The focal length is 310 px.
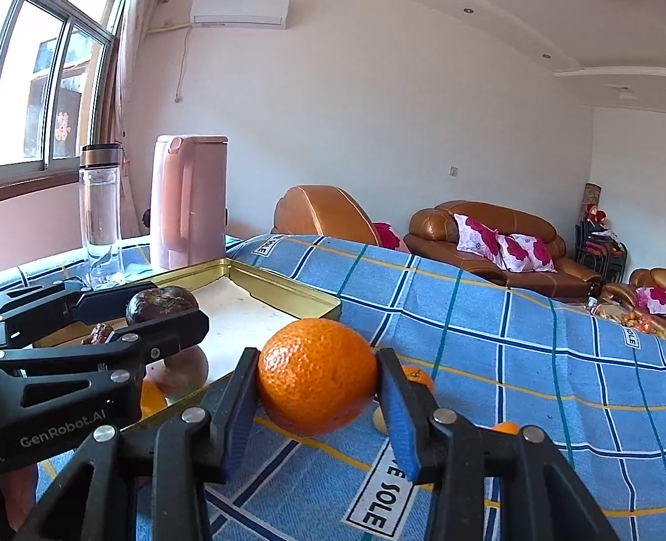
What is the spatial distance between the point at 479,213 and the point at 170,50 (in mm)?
3074

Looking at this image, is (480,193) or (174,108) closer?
(174,108)

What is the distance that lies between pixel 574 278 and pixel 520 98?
6.525 feet

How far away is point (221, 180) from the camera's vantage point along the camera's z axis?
459 mm

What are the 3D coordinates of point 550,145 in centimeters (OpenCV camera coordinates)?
(262.5, -149.3, 282.3)

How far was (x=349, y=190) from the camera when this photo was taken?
2574 mm

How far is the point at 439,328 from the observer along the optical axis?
1.218 feet

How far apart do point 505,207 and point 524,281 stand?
3.805ft

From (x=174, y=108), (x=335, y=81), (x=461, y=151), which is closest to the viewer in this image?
(x=174, y=108)

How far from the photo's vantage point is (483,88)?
247.3cm

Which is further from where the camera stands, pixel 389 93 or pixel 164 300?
pixel 389 93

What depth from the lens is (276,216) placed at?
205.8cm

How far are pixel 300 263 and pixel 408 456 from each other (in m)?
0.420

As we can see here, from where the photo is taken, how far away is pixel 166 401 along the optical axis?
182 millimetres

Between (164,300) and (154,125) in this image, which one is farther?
(154,125)

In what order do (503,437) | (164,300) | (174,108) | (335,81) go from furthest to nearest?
1. (335,81)
2. (174,108)
3. (164,300)
4. (503,437)

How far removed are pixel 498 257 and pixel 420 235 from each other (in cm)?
69.3

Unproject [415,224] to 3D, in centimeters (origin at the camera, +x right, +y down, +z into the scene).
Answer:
(72.8, -40.8, 264.7)

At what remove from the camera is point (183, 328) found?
13.3cm

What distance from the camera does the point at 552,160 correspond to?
9.462 ft

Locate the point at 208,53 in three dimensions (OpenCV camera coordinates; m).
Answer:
(-0.974, -1.769, 1.914)

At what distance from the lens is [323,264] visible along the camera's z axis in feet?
1.536

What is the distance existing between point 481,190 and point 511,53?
1.727 metres
